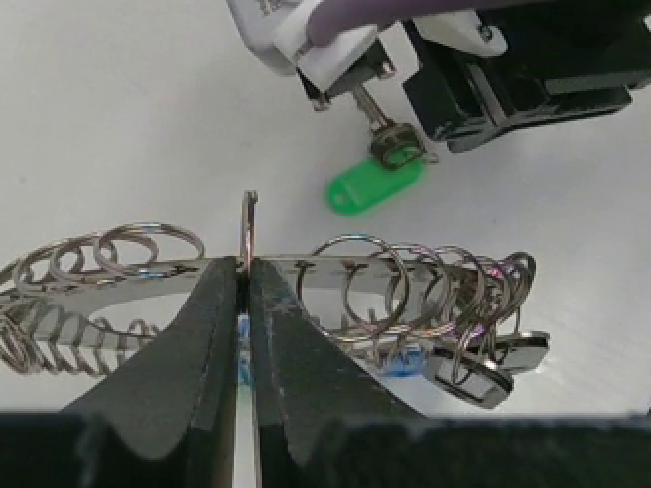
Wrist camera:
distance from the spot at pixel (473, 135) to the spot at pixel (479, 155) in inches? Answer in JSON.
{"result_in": 5.0}

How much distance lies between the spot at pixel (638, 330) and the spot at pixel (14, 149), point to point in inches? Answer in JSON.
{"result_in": 12.2}

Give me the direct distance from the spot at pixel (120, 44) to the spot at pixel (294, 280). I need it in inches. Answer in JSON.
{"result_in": 11.7}

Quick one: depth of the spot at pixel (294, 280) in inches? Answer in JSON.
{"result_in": 6.0}

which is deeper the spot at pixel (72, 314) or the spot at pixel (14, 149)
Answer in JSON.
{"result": "spot at pixel (14, 149)"}

